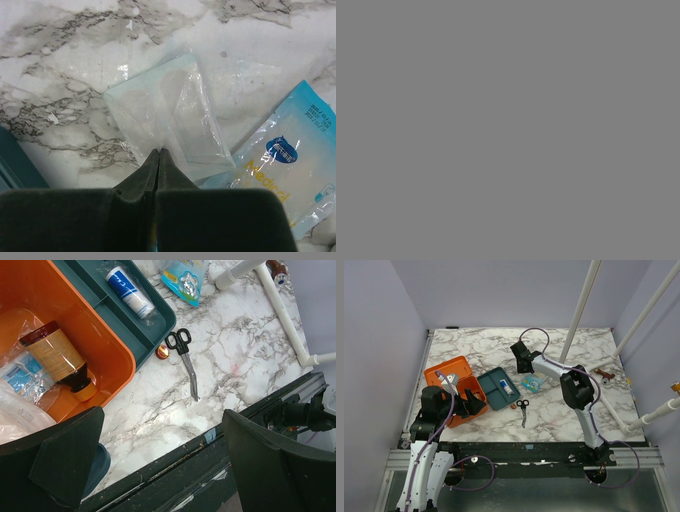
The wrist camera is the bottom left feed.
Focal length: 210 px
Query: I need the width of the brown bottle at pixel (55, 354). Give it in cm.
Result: Around 4.2 centimetres across.
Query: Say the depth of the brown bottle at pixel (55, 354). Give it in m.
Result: 0.229 metres or so.
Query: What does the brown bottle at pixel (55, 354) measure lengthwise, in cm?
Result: I'd put the brown bottle at pixel (55, 354) at 9.9 centimetres.
